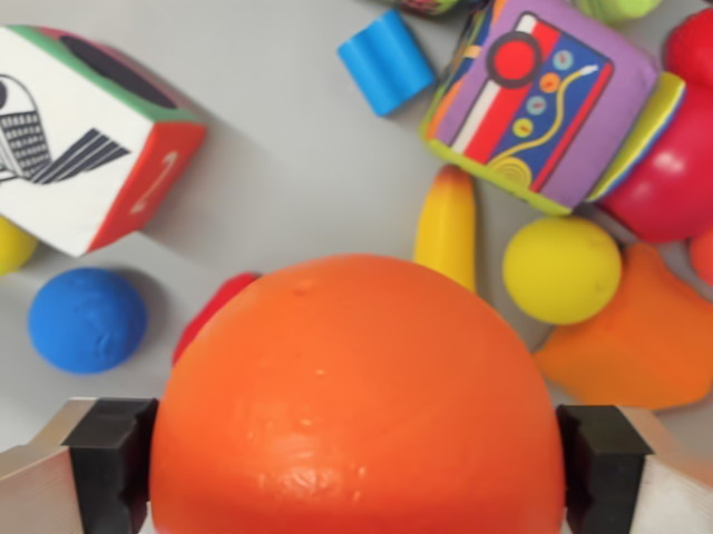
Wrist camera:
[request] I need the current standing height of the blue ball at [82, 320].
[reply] It stands 5.8 cm high.
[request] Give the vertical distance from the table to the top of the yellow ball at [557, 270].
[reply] It reaches 5.5 cm.
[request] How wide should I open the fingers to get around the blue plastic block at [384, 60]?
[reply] Approximately 3.5 cm.
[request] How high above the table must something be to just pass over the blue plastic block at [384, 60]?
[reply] It reaches 3.7 cm.
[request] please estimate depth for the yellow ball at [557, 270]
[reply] Roughly 29.9 cm from the viewpoint.
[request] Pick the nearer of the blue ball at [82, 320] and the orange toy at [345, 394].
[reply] The orange toy, by the look of it.
